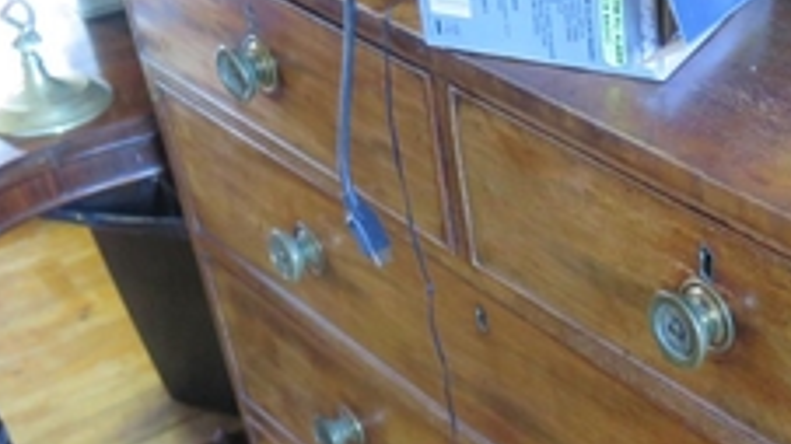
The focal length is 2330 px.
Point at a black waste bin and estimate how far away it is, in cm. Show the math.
Location: (159, 288)
Endpoints: (113, 190), (218, 410)
Span in the image = sqrt((218 - 113)^2 + (410 - 190)^2) = 244 px
Real span ≈ 28.3 cm
Depth = focal length * real span / span in the image = 2330 * 28.3 / 244 = 270.2 cm
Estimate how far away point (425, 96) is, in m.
1.653
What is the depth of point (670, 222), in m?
1.517
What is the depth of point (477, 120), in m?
1.620
